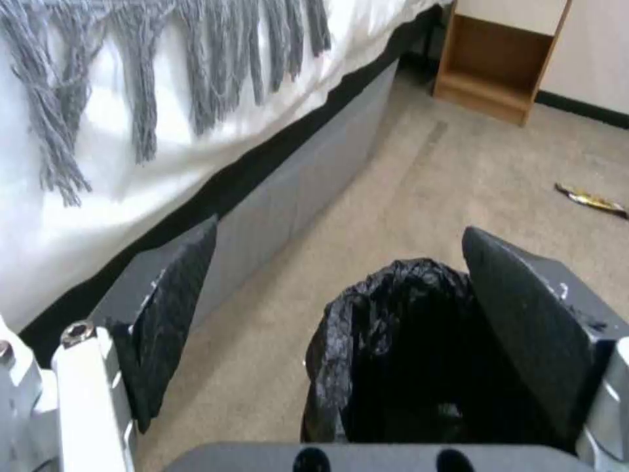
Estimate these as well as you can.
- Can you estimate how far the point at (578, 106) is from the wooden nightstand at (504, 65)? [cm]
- roughly 40.8 centimetres
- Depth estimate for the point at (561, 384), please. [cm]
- roughly 8.8 centimetres
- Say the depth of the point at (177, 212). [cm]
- roughly 37.6 centimetres
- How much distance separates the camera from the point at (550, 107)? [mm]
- roughly 1527 millimetres
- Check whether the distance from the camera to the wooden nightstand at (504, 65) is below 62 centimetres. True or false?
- false
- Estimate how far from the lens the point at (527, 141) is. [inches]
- roughly 50.0 inches
